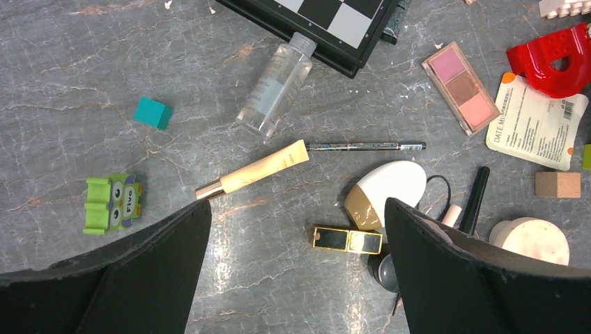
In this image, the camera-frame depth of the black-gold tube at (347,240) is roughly 32.1 centimetres.
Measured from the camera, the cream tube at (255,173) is 31.8 centimetres away.
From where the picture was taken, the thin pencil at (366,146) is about 33.9 centimetres away.
